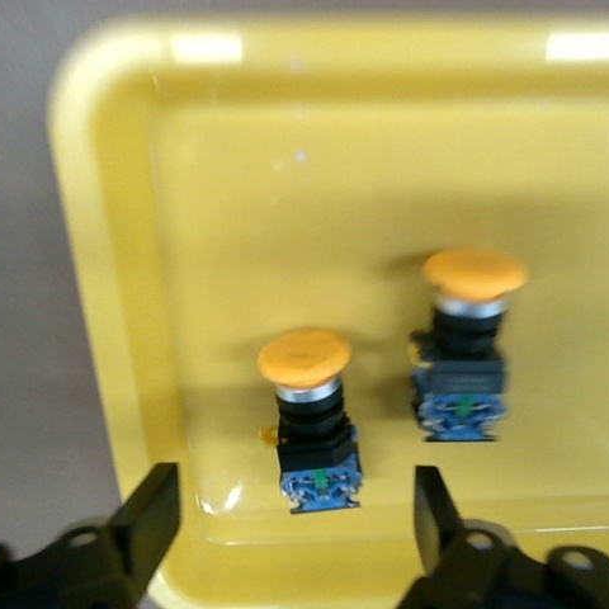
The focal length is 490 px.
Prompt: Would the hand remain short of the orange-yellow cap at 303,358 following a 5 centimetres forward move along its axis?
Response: No.

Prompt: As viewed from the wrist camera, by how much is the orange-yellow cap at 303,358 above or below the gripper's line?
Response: 3.5 centimetres up.

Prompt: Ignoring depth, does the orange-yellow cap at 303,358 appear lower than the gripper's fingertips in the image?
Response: No.

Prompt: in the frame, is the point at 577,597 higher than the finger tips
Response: No.

